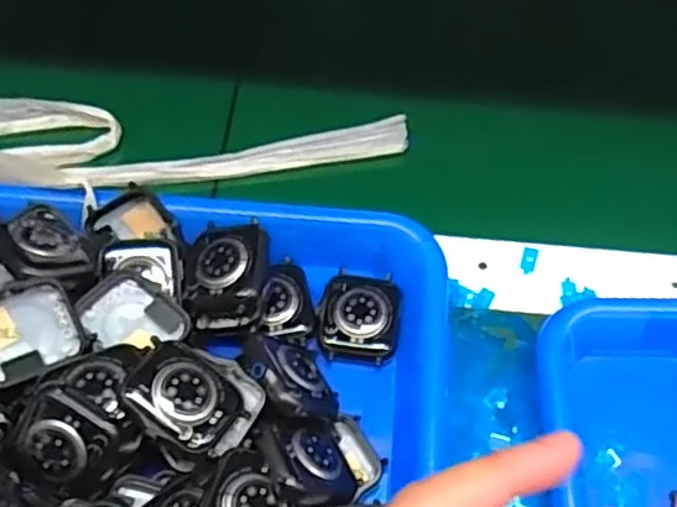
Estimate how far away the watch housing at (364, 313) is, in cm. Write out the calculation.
Edges: (359, 276), (359, 359)
Physical size ≈ 3.9 cm
Size in pixels = 359 − 276 = 83 px
Focal length ≈ 730 px
Distance from the camera = focal length × physical size ÷ size in pixels = 730 × 3.9 ÷ 83 = 34.3 cm
